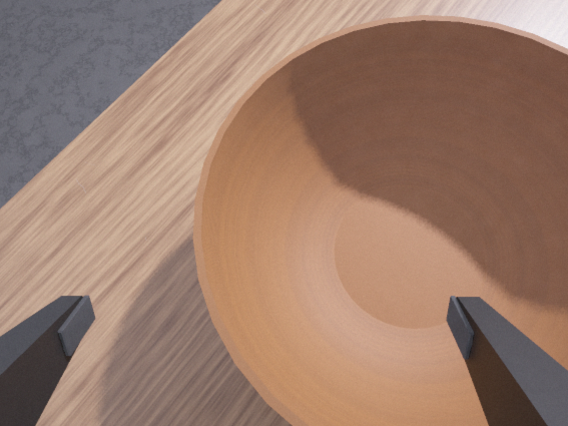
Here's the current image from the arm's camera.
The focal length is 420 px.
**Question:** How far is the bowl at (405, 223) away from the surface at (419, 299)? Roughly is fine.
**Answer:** 4 centimetres.

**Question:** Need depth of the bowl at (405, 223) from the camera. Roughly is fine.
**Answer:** 21 centimetres.

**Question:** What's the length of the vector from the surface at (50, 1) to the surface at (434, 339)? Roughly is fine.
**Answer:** 192 centimetres.

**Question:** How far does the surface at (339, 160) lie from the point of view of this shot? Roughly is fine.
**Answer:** 22 centimetres.

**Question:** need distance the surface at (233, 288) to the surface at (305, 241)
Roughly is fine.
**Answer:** 6 centimetres.

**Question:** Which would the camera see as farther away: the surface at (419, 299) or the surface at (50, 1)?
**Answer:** The surface at (50, 1).

